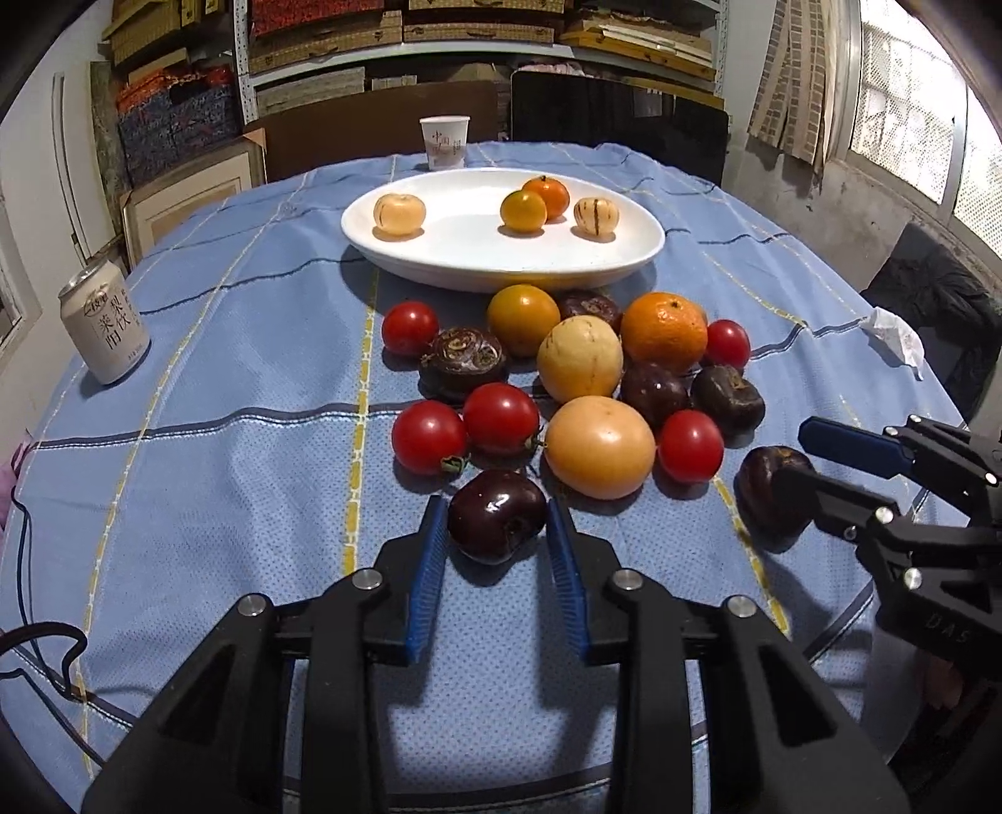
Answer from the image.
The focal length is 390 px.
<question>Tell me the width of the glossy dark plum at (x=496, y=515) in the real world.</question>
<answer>3.2 cm.</answer>
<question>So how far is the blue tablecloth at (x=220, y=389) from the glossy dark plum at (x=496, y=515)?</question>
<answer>18.3 cm.</answer>
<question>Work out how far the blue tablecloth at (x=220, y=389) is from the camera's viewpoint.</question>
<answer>18.5 cm.</answer>
